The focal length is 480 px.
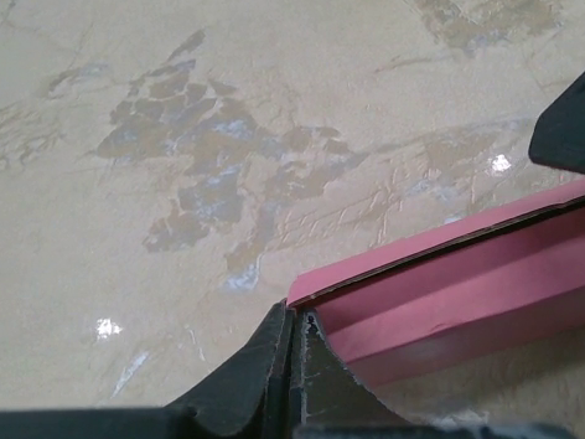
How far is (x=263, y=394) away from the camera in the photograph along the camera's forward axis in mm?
82

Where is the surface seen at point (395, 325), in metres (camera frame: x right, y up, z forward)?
(0.031, -0.032, 0.141)

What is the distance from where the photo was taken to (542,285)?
0.449 ft

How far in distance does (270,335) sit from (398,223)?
0.468 ft

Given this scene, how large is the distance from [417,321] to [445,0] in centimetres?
25.2

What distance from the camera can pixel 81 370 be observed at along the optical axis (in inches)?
9.71

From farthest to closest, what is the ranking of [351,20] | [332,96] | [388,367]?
[351,20]
[332,96]
[388,367]

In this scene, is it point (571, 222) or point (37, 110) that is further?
point (37, 110)

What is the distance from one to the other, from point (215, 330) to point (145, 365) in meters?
0.038

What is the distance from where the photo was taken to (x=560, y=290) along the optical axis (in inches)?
5.33

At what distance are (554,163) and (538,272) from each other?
42 mm

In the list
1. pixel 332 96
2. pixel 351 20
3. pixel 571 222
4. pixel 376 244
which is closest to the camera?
pixel 571 222

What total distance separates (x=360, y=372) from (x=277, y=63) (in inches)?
8.86

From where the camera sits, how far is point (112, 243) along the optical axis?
28.0 centimetres

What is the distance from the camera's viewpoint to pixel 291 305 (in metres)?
0.140

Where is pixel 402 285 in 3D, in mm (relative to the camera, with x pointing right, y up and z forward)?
(33, -20, 142)

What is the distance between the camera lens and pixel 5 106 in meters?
0.362

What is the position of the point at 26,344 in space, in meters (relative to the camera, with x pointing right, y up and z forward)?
(-0.141, -0.066, 0.261)

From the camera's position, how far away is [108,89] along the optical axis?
0.344 m

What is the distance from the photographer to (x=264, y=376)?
9.1 cm

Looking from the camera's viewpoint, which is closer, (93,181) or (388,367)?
(388,367)

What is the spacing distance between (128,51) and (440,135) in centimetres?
23.4

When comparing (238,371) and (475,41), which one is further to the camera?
(475,41)
